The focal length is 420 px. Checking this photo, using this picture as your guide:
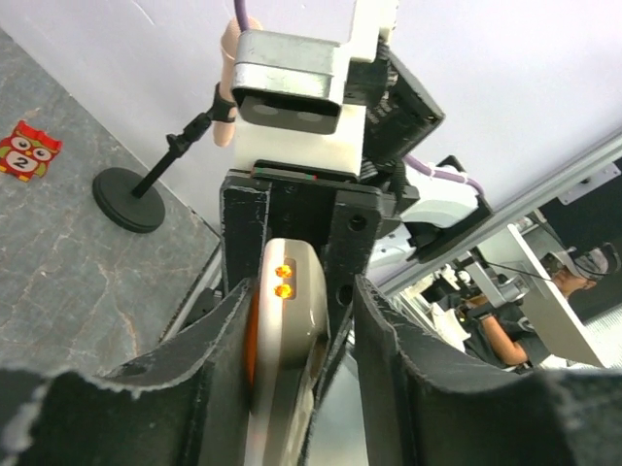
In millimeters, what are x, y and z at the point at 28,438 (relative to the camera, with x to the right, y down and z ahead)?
(-22, 16, 32)

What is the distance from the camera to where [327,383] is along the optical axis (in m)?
0.219

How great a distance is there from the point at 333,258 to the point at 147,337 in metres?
0.420

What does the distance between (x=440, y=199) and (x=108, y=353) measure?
0.401 m

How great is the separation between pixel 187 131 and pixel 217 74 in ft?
0.614

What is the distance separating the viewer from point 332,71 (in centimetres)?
15.0

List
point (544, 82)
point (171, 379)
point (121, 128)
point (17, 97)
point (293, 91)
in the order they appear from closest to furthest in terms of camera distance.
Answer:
point (171, 379)
point (293, 91)
point (17, 97)
point (544, 82)
point (121, 128)

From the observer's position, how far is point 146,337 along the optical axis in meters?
0.523

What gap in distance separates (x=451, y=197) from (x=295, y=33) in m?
0.397

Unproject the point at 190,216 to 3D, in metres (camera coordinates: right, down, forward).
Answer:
(-0.213, -0.029, 0.744)

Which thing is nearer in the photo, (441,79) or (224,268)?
(224,268)

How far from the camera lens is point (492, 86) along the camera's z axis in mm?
675

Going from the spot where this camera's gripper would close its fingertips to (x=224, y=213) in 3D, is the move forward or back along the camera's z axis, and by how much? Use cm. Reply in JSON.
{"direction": "forward", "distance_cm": 3.0}

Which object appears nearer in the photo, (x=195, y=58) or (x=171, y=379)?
(x=171, y=379)

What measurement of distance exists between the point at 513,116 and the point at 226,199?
661mm

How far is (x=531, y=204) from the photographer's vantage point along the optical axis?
0.741 metres

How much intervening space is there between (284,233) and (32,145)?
1.411 feet

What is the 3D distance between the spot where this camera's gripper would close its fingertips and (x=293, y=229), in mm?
53

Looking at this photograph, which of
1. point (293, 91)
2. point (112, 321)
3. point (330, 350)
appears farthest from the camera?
point (112, 321)

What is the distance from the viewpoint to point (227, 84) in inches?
20.78

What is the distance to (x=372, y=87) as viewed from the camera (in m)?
0.164

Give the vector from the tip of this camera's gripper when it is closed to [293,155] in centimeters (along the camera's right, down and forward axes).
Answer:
(-0.6, -5.5, 4.5)

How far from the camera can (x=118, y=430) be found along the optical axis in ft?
0.150

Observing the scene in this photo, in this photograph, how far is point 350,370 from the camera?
0.871 meters

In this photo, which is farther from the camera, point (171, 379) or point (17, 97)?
point (17, 97)

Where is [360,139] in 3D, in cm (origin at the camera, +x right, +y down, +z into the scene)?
(2.2, -4.3, 19.2)

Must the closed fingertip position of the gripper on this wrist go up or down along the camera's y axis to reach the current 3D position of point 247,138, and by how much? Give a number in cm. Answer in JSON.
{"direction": "up", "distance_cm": 6.4}
